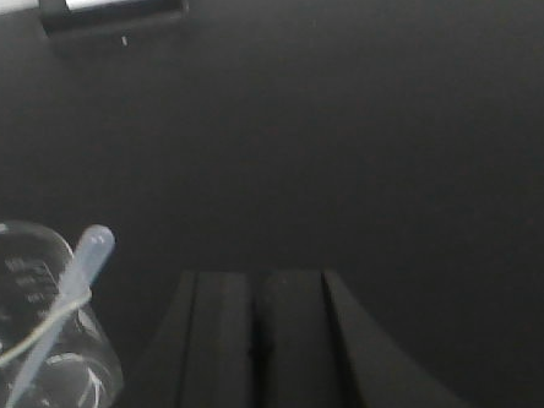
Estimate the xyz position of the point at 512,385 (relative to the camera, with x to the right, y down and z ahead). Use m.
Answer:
(0.113, 0.084, 0.296)

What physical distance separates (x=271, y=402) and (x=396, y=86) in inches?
16.65

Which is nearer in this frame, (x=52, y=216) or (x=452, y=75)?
(x=52, y=216)

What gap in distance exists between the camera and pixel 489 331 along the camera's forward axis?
1.043 ft

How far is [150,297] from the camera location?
35.7cm

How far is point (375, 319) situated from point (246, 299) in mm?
240

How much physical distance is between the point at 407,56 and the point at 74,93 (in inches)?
11.50

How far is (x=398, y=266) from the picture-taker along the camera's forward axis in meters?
0.353

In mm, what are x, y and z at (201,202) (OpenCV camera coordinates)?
(-48, -1, 411)

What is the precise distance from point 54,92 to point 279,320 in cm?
49.3

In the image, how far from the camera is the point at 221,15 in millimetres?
601

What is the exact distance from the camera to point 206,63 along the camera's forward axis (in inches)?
21.25

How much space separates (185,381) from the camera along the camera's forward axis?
0.083 metres

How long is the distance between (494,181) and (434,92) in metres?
0.104

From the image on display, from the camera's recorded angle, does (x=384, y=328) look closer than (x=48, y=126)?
Yes

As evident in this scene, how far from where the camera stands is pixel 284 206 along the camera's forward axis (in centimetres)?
39.9

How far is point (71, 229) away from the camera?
408mm

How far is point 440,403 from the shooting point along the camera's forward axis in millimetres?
76

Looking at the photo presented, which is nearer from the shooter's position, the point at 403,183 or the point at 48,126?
the point at 403,183

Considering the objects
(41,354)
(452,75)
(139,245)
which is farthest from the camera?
(452,75)

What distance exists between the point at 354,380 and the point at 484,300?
0.889ft

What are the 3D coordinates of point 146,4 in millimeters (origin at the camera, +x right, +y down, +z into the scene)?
(-129, -205, 605)

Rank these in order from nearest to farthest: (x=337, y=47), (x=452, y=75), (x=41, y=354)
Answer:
(x=41, y=354), (x=452, y=75), (x=337, y=47)
